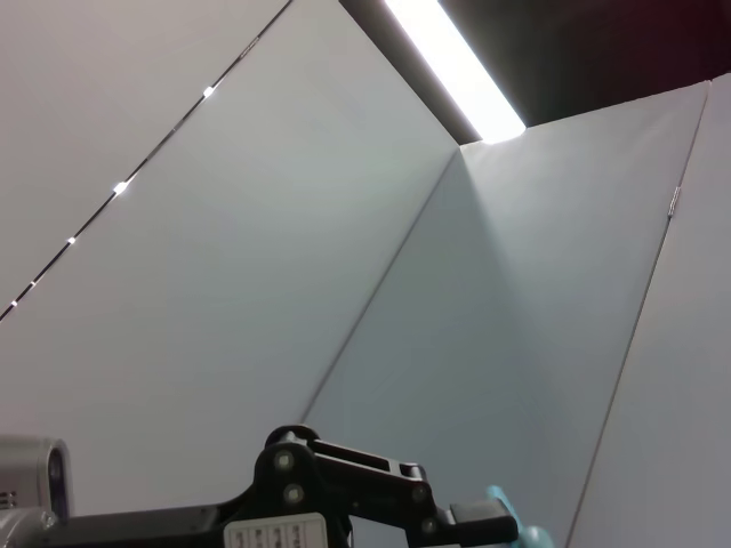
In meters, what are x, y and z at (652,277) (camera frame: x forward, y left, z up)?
(0.724, -0.290, -0.002)

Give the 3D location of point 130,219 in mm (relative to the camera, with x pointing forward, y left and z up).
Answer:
(791, 276, 64)

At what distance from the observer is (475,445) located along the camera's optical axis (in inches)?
28.14

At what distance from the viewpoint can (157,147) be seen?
0.82m

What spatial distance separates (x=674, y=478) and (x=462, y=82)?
2911mm

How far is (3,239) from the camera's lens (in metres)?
0.70

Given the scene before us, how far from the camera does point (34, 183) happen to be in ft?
2.38

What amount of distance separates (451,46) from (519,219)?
7.768ft

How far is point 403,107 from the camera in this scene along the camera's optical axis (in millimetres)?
1112

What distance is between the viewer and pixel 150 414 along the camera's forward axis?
78.2 centimetres

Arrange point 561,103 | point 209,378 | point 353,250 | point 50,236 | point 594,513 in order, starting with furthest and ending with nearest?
point 561,103
point 353,250
point 209,378
point 50,236
point 594,513

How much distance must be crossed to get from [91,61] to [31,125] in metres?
0.10

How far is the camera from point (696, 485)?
54.4 cm

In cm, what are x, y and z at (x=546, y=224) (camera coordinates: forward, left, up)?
(90.2, -22.5, 6.7)

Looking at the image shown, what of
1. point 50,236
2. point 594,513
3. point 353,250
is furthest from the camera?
point 353,250

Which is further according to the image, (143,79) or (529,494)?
(143,79)

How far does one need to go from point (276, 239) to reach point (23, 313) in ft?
1.06

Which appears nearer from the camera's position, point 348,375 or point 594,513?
point 594,513

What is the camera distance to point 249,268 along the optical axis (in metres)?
0.89

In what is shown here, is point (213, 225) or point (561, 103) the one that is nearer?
point (213, 225)

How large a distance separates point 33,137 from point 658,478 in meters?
0.68

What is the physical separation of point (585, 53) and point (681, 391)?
281.0 cm

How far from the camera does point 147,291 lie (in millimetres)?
796
